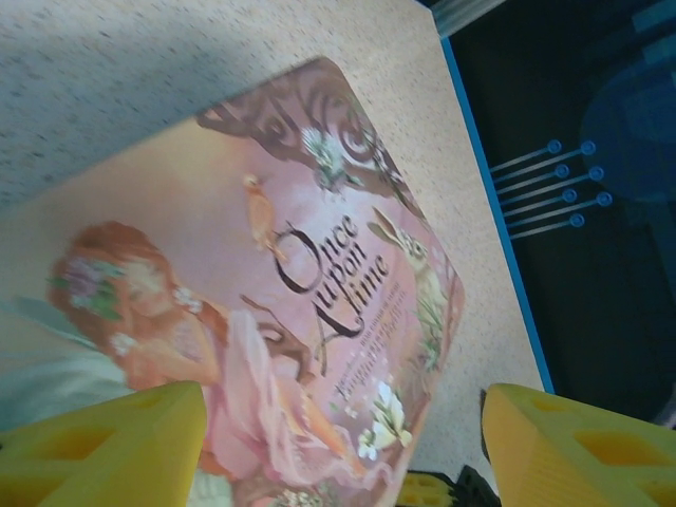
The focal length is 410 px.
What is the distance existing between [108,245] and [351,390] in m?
0.112

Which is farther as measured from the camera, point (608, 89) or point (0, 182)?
point (608, 89)

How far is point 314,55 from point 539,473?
369 mm

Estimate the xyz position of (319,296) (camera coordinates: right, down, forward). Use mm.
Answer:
(-8, 18, 176)

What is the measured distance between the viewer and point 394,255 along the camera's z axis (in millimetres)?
225

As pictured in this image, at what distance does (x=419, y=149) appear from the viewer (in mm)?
472

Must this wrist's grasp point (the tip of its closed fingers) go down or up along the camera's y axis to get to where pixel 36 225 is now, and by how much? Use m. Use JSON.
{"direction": "up", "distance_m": 0.041}

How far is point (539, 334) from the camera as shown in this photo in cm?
63.3

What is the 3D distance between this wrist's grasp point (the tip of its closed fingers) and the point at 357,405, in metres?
0.092

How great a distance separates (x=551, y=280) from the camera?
61.4cm

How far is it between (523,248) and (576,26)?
315mm

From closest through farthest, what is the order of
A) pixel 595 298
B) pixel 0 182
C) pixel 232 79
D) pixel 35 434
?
1. pixel 35 434
2. pixel 0 182
3. pixel 232 79
4. pixel 595 298

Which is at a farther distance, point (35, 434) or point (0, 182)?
point (0, 182)

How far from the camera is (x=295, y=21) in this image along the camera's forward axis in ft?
1.170

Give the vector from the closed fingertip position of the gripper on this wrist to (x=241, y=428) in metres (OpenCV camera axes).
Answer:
(-0.033, 0.024, 0.043)

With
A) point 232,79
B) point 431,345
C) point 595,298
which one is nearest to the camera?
point 431,345

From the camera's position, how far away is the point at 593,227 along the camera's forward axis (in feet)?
1.873

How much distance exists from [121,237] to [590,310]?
2.086 ft

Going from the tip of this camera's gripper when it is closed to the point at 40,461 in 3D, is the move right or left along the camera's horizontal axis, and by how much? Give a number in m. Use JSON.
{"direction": "left", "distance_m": 0.045}

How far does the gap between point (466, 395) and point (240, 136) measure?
1.168ft

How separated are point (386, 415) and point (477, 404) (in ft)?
0.918

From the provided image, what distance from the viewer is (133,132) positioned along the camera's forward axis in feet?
0.734

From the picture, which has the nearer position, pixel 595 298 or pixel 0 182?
pixel 0 182

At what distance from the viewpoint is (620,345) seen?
0.567 metres

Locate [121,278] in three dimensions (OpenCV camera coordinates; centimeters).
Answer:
(-6.3, 0.7, 11.9)

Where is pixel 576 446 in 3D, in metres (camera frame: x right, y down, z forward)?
(0.037, 0.030, 0.063)

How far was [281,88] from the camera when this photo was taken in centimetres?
19.1
